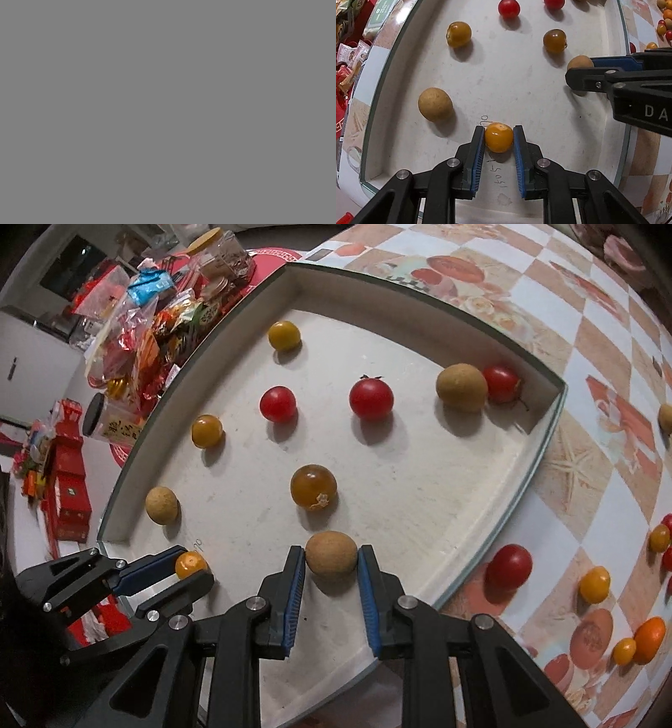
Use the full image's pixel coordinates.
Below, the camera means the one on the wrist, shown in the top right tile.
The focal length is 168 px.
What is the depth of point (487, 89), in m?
0.140
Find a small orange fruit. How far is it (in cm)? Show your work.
Position in the image: (498, 137)
Edges: (499, 122), (499, 153)
Span in the image = 153 - 122 = 31 px
True span ≈ 2.3 cm
Distance = focal length · true span / span in the image = 168 · 2.3 / 31 = 12.5 cm
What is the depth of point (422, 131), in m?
0.128
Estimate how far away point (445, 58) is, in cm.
14.4
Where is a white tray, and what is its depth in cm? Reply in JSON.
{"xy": [617, 32], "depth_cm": 15.2}
